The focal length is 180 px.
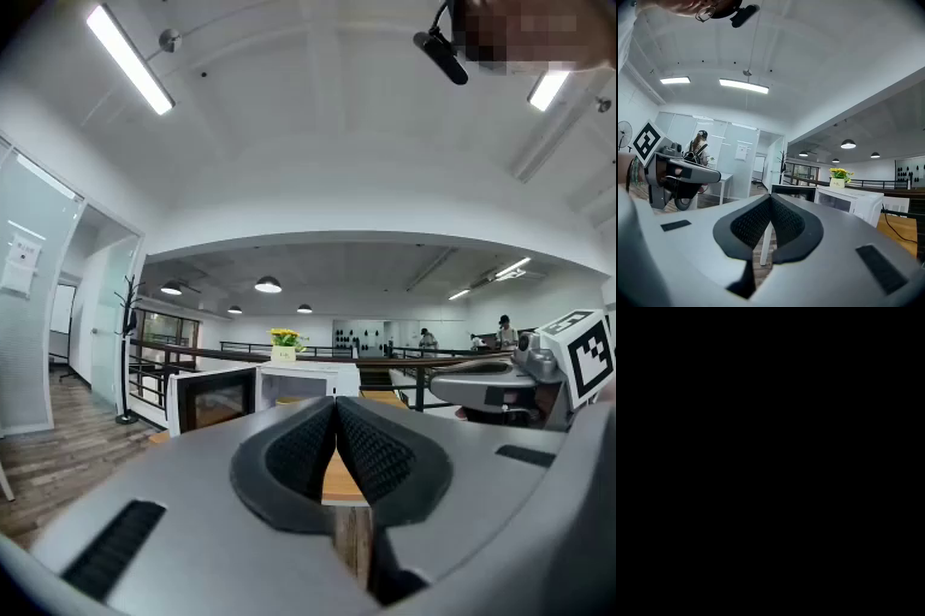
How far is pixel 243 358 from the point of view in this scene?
1637mm

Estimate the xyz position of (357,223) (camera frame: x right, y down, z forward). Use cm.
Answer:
(43.4, -79.4, 155.3)

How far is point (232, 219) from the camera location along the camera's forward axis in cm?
190.3

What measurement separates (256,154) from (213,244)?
1.43 m

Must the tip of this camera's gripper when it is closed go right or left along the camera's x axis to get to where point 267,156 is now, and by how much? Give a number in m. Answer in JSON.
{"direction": "left", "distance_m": 0.623}

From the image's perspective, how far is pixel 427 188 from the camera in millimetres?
1478

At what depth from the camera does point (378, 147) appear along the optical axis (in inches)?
64.52

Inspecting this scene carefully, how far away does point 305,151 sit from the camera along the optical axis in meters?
1.85

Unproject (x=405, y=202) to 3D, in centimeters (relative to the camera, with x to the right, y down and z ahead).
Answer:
(93.2, -106.8, 149.9)

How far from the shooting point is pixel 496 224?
124.3 centimetres

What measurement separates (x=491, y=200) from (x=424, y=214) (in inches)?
41.45

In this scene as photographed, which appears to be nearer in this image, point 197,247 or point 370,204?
point 370,204

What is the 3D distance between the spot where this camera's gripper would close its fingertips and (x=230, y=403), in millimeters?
634

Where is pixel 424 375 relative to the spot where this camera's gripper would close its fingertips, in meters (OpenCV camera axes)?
(0.925, 0.521, 1.158)

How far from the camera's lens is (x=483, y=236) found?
1260 mm

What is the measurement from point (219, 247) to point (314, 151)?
1613 millimetres

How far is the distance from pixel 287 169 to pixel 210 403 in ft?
7.78

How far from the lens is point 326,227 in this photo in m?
1.61

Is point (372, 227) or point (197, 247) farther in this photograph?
point (197, 247)

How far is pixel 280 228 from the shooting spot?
67.68 inches

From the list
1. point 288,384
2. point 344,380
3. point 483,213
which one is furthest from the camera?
point 483,213

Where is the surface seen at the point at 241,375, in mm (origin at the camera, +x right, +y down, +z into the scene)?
(-246, 248, 643)

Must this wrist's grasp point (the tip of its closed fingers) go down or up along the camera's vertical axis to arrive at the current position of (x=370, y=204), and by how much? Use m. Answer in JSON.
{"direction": "up", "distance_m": 1.085}

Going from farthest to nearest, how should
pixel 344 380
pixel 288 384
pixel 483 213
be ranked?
pixel 483 213 > pixel 288 384 > pixel 344 380

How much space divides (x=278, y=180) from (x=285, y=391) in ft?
7.03

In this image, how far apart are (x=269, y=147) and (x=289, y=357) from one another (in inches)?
108.88
